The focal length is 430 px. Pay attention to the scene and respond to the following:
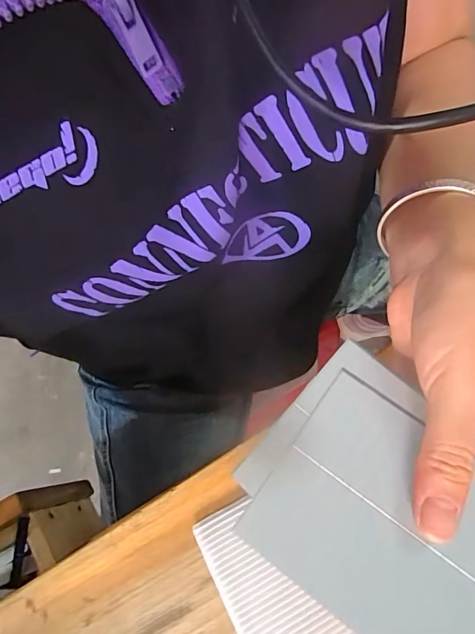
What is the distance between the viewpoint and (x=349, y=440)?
6.66 inches

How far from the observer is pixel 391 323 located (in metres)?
0.200

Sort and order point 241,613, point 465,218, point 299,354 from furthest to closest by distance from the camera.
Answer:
point 299,354 → point 241,613 → point 465,218

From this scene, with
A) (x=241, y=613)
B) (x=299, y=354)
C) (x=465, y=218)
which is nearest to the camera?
(x=465, y=218)

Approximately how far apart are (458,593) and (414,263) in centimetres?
13.2

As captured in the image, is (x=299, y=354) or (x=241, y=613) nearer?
(x=241, y=613)

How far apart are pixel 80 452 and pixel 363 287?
0.802 meters

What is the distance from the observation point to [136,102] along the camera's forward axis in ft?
0.605

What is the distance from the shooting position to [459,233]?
17.4cm

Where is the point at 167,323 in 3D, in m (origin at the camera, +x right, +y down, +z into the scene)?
(-0.062, 0.006, 0.392)

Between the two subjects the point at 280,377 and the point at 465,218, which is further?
the point at 280,377

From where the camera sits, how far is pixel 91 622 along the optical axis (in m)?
0.220

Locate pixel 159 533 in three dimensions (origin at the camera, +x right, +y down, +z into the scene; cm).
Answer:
(-4.1, 11.5, 22.9)

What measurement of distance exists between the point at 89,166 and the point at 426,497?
19.1cm

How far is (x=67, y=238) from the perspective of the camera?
216 millimetres

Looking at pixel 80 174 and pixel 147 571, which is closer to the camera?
pixel 80 174

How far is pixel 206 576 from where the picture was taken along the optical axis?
219 millimetres

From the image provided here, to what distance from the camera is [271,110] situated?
0.207 m

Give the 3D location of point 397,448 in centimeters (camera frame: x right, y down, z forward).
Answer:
(6.5, 5.3, 16.6)

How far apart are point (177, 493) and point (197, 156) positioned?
0.176 metres

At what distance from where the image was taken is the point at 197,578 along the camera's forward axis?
0.220m

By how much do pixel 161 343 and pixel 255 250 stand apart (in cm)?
14.1

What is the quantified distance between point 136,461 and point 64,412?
660mm
